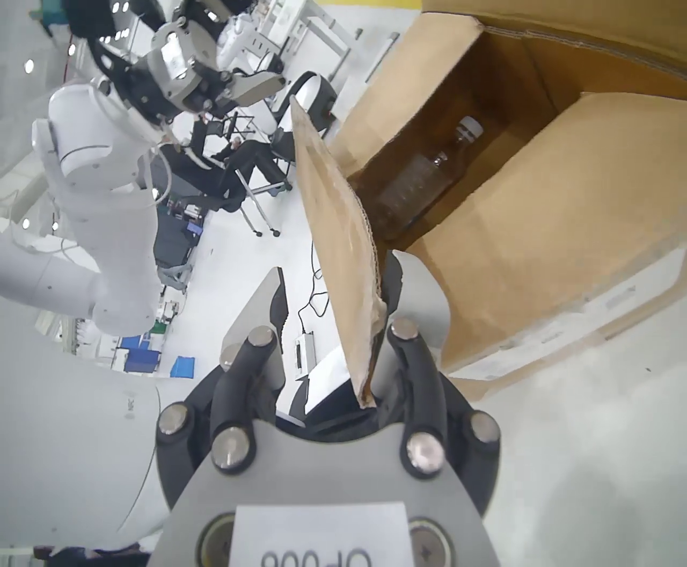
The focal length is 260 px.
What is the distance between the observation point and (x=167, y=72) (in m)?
0.229

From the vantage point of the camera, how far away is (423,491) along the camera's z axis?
0.180ft

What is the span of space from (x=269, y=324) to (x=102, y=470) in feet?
1.160

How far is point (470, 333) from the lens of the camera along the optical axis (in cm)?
13.6

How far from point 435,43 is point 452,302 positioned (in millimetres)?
217

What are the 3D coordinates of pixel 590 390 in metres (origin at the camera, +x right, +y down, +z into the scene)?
(0.208, 0.099, 0.194)

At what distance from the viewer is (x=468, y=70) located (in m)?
0.245

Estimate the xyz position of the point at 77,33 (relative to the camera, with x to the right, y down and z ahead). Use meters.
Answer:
(-0.201, -0.183, 0.171)

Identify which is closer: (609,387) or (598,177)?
(598,177)

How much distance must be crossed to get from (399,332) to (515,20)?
21.2 cm

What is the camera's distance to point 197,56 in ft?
0.758

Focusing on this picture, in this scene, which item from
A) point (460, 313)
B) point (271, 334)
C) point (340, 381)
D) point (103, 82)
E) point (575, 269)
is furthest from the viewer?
point (340, 381)

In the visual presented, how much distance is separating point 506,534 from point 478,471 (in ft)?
0.870

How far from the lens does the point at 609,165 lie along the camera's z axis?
0.357ft

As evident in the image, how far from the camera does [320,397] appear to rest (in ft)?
2.738

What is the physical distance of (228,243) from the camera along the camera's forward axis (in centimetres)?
352.6

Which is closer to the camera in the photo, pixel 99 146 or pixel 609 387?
pixel 609 387

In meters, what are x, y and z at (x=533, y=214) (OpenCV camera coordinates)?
(0.106, -0.030, 0.135)

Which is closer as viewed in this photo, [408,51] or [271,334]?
[271,334]

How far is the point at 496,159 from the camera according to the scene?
0.299 m

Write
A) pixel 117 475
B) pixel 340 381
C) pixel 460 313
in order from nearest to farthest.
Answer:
pixel 460 313
pixel 117 475
pixel 340 381

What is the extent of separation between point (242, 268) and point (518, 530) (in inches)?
115.87

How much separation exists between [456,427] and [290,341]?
167.8 centimetres
